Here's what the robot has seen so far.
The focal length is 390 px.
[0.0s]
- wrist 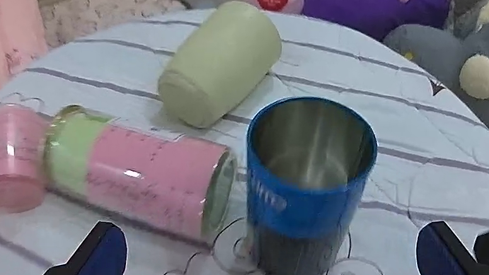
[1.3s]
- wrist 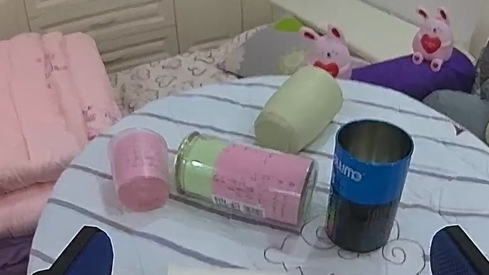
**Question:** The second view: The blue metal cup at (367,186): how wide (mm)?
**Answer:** 60 mm.

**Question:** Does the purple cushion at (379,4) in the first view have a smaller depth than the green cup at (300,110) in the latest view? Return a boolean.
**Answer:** False

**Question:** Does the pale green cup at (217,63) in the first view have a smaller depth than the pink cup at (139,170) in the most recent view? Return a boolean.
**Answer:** True

